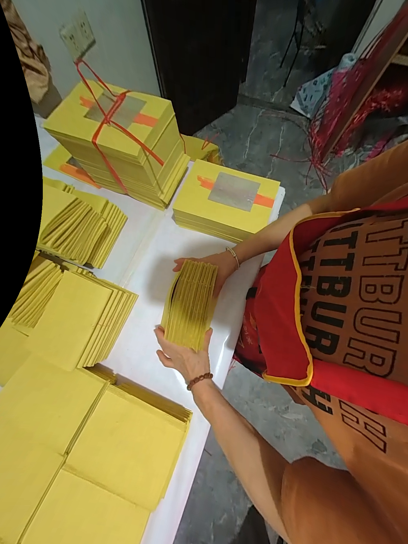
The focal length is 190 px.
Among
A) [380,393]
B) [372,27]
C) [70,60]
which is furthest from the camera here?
[372,27]

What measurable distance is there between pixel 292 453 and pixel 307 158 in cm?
224.0

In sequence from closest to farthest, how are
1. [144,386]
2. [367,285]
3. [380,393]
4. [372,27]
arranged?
1. [380,393]
2. [367,285]
3. [144,386]
4. [372,27]

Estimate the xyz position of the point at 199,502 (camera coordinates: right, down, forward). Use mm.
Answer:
(-28, 1286, 1066)

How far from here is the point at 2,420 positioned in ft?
1.09

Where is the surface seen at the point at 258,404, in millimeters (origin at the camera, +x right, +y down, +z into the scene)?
(334, 814, 1175)

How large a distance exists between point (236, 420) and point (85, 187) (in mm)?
712

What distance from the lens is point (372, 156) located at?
5.564ft

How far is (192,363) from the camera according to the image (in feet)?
1.24

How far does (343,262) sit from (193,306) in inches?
9.41

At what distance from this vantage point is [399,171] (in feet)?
0.65

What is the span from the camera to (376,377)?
14.0 cm

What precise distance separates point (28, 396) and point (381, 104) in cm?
234.2

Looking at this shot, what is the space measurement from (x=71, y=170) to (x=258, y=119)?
2.05m

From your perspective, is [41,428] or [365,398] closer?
[365,398]

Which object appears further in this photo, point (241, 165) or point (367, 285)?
point (241, 165)

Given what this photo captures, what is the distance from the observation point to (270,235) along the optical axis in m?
0.39

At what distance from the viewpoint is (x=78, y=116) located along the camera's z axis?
397 millimetres

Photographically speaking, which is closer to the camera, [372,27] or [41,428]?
[41,428]

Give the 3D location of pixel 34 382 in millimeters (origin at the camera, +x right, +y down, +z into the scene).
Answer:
(-311, 202, 349)

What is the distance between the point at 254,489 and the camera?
257 millimetres

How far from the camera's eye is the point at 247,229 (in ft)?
1.45

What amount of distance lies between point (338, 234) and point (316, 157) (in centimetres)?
209.9
